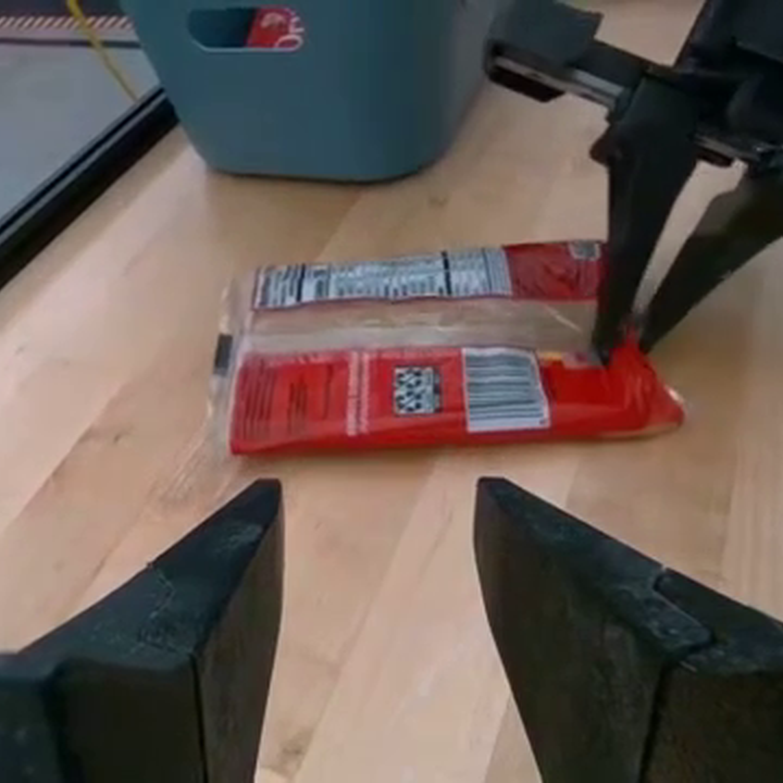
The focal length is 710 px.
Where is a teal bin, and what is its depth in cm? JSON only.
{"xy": [340, 109], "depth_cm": 34.1}
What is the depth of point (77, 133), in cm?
241.2
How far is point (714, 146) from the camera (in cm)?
23.6
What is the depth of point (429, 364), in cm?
26.5
